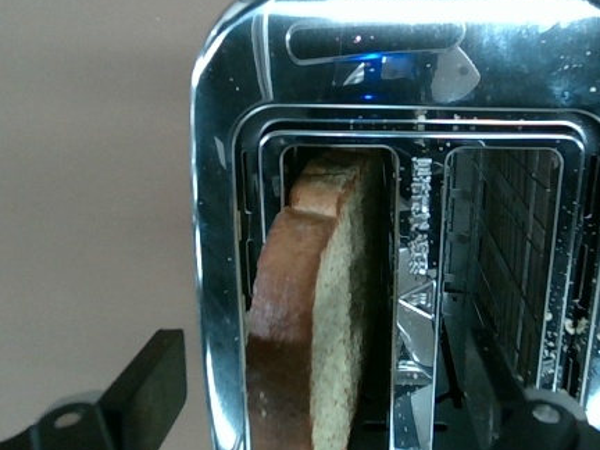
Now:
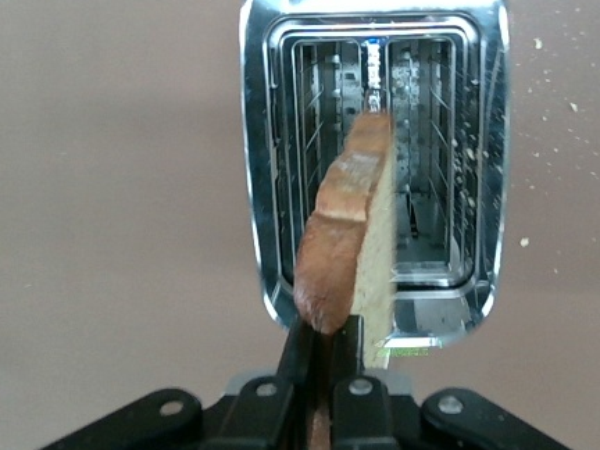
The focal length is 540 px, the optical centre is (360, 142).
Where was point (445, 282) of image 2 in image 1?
out of view
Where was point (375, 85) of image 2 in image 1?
[422, 225]
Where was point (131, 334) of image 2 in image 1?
hidden
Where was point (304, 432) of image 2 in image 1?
on the gripper
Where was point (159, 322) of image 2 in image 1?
hidden
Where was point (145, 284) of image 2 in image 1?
[83, 382]
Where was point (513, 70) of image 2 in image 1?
hidden
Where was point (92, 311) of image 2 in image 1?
[13, 414]
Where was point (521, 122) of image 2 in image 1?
hidden
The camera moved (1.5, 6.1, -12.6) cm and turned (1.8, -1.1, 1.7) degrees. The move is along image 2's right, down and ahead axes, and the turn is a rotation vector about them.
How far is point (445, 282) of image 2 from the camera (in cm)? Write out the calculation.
Match in image 1: out of view, so can't triangulate
Estimated depth ≈ 32.5 cm
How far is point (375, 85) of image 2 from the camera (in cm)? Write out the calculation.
Match in image 1: (422, 225)
Lens distortion: small
Corrected for the turn = (422, 225) rotated by (-1.8, 1.1, -1.7) degrees = (436, 241)
Shift in y = 241 - 85 = 156 px
Pixels from centre = 241 - 142 = 99 px
Depth = (focal length × move down - pixels from centre × move ahead) / shift = (540 × 6.1 - 99 × (-12.6)) / 156 = (3294 - (-1247.4)) / 156 = 4541.4 / 156 = 29.1 cm
